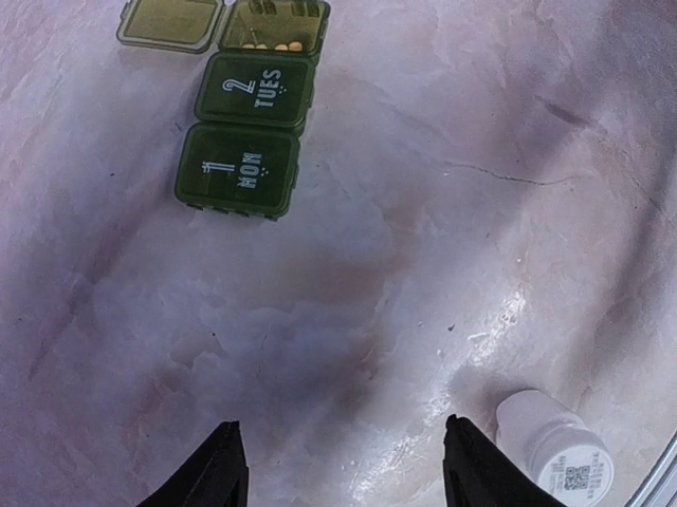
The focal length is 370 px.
point [590, 212] depth (from camera):
0.140 meters
depth at point [632, 246]:
0.139 meters
estimated depth of point [432, 186]:
0.141 meters
point [258, 273] depth (from camera):
0.139 meters
point [590, 212] distance from point [258, 273]:
0.144 meters
point [284, 73] z distance from camera:
0.117 meters
